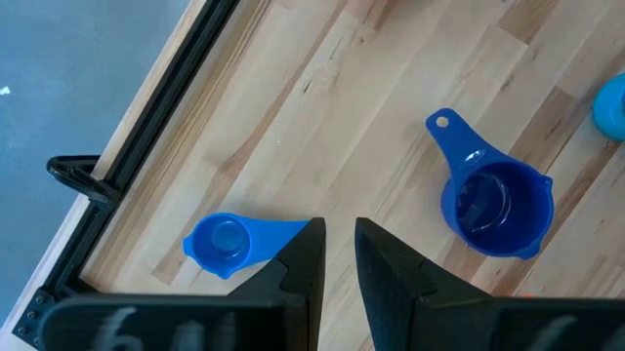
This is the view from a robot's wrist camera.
Find the left/right offset of the handle at pixel 467,150 relative to the tips of the gripper. Measure in centimeters. A rough figure will do. Answer: 12 cm to the right
How far should the hand move laterally to line up with the small blue cup at pixel 232,242 (centimeters)? A rough figure will do. Answer: 10 cm to the left
wrist cam: the small blue cup at pixel 232,242 above or below the jaws' center line, how far
Measure in centimeters. A rough figure will do. Answer: 12 cm down
